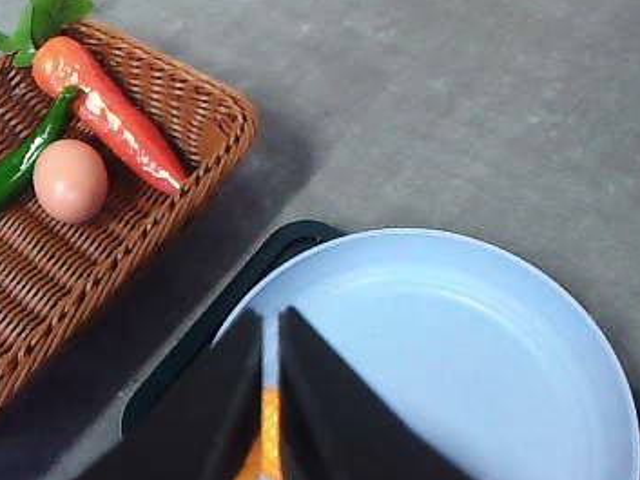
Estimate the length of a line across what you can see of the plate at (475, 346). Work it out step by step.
Real size ~ 17.9 cm
Edge pixels: (306, 254), (639, 466)
Apparent size = sqrt((639 - 306)**2 + (466 - 254)**2) = 395 px
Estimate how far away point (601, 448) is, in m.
0.36
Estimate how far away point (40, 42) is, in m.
0.53
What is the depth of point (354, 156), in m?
0.51
